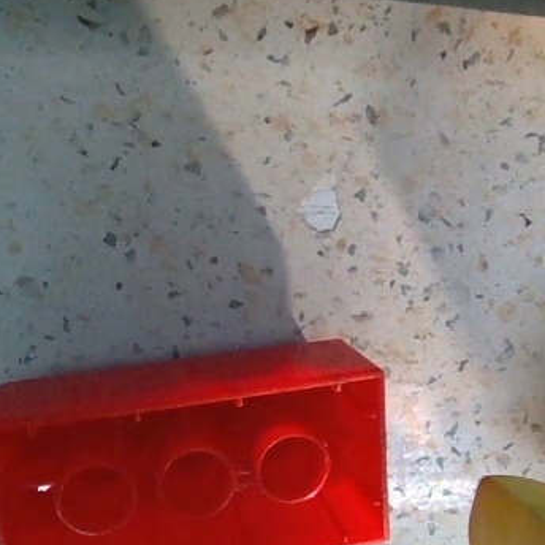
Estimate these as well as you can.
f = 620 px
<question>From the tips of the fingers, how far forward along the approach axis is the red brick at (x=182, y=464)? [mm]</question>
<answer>8</answer>
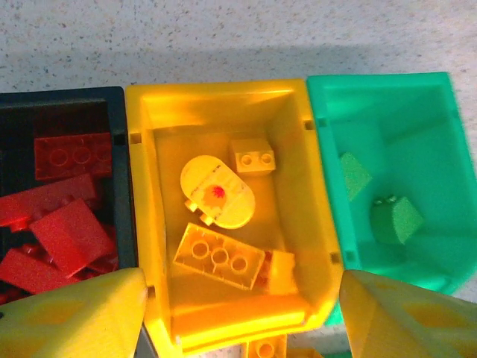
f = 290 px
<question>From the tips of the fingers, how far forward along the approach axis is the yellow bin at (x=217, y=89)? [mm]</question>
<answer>126</answer>
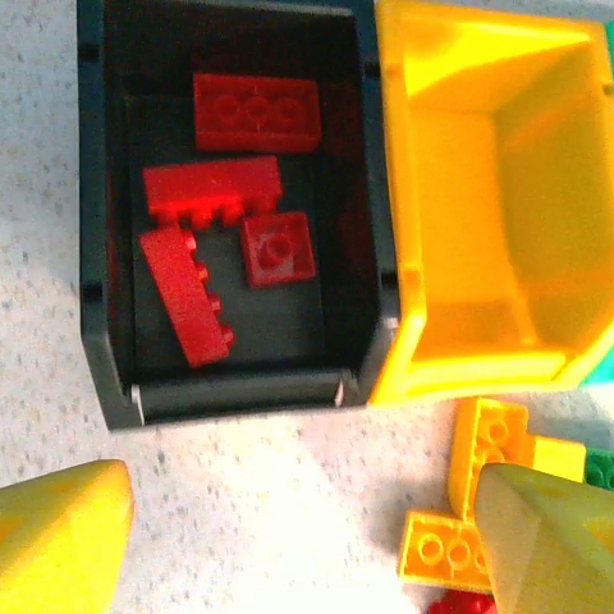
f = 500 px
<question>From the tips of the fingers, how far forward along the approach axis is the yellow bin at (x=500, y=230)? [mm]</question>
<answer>224</answer>
